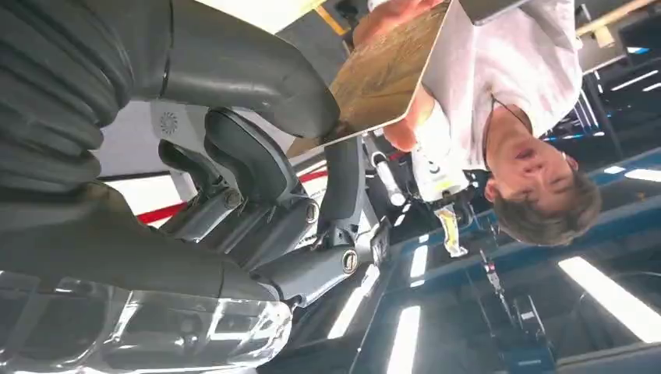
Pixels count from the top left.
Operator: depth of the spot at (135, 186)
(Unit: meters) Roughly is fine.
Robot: 3.10 m.
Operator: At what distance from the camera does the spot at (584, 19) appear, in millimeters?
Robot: 2220 mm.
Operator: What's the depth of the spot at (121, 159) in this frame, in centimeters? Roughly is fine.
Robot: 273 cm.
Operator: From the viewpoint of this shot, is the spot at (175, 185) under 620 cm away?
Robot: Yes.
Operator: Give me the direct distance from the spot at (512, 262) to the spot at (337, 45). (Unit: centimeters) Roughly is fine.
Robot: 329 cm.
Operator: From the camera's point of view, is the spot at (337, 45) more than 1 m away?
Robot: Yes.
